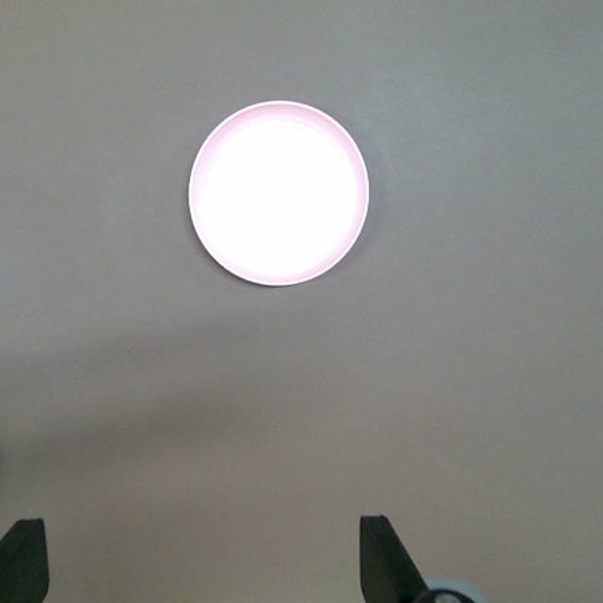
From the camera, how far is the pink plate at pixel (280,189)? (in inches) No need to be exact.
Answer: 24
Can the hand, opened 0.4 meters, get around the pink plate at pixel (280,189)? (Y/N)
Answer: Y.
